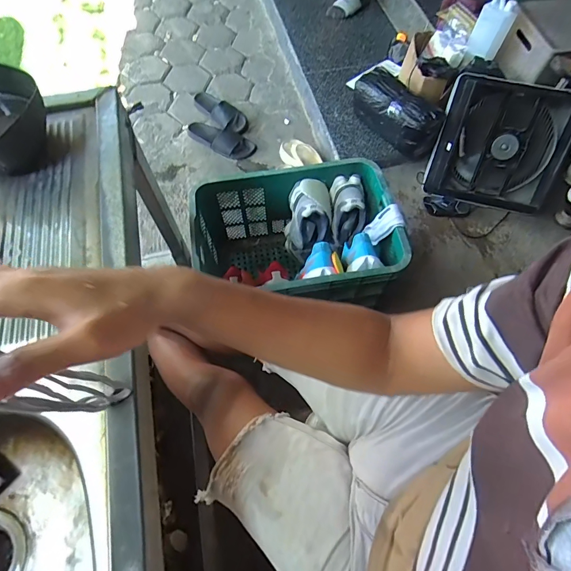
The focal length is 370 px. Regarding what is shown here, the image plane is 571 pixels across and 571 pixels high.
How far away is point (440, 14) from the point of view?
4.528ft

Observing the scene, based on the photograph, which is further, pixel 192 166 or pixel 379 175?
pixel 192 166

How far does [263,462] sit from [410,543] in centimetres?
21.2

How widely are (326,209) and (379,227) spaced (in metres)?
0.16

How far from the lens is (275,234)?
125.0 centimetres

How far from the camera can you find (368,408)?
49.7cm

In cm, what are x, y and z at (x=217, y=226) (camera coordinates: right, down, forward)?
(-21.4, -19.0, 116.3)

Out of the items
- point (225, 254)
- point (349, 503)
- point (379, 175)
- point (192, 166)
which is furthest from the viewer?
point (192, 166)

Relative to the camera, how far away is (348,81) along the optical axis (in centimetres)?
150.0

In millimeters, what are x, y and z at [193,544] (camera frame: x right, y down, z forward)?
(-239, 671, 988)

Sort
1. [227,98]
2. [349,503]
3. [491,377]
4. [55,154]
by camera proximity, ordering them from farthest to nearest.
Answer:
[227,98] → [55,154] → [349,503] → [491,377]

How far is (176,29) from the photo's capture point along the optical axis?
186.3 cm

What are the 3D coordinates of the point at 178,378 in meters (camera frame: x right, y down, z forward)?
(-0.207, 0.179, 0.725)

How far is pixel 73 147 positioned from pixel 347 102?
1159mm

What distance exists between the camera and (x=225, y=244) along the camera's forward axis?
48.30 inches

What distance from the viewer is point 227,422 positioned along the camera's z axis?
1.974 ft

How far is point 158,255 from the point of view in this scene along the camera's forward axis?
3.587ft

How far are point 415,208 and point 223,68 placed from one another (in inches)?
46.19

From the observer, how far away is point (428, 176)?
1.29m

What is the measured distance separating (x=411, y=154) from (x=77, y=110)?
109.0cm

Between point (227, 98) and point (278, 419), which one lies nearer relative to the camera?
point (278, 419)

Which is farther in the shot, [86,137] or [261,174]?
[261,174]

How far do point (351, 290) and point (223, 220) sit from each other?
47.3 centimetres
